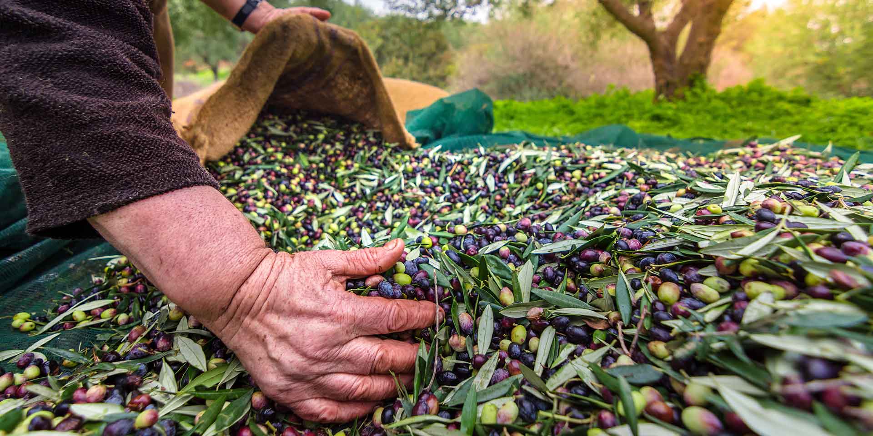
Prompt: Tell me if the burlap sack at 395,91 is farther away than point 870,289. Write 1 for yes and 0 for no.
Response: 1

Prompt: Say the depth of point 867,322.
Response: Its depth is about 14.5cm.

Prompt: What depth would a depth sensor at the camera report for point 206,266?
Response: Maybe 18.8cm.

